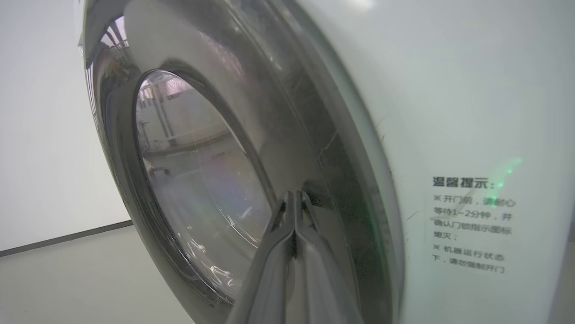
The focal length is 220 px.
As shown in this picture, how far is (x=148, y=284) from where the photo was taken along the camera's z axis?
87.9cm

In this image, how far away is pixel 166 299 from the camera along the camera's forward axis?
0.78 meters

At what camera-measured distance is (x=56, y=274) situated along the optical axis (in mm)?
1005

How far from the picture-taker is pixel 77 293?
88.7cm

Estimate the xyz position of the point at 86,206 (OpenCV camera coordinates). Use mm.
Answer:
(-1087, 247, 1176)

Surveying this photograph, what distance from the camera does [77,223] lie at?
3.861 feet

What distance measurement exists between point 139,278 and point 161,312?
26.4cm

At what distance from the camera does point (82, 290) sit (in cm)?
89.9

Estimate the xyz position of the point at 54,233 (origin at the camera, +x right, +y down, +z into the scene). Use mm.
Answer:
(-1255, 394, 1145)

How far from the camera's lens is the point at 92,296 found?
859 mm

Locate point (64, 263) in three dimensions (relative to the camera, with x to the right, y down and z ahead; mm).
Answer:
(-1108, 513, 1057)

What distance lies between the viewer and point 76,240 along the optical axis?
3.953 ft

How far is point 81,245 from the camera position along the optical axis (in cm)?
115.9
